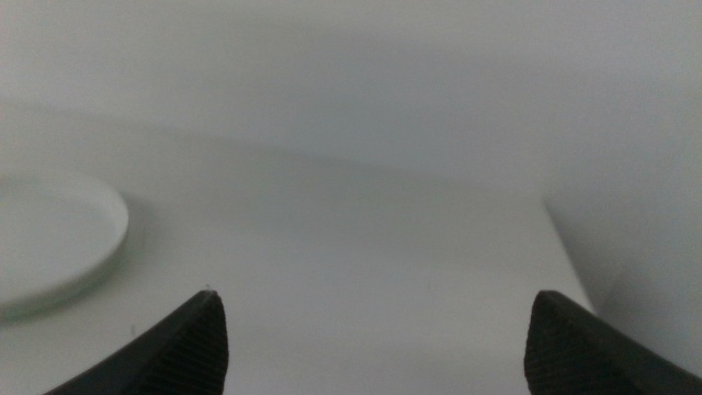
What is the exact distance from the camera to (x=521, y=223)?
0.59m

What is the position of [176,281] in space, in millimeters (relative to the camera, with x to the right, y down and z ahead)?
(-141, 68, 401)

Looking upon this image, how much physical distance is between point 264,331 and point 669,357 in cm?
51.7

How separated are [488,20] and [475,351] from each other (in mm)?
366

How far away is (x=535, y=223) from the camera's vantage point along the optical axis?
0.60 meters

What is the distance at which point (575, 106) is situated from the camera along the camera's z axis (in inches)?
23.75

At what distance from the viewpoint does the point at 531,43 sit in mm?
572

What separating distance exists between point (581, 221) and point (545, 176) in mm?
90

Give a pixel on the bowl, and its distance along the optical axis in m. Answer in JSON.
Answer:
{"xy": [49, 247], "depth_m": 0.400}

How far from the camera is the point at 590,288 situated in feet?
2.41

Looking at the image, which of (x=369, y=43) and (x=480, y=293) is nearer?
(x=480, y=293)

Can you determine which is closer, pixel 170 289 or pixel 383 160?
pixel 170 289

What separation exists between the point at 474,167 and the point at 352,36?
0.756 ft

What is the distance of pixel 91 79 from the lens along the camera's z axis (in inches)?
25.30

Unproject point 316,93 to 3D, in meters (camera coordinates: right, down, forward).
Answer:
(-0.044, -0.129, 0.623)

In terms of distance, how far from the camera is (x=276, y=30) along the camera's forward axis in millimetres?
586

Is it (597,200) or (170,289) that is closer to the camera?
(170,289)

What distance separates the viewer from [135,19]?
1.957 feet
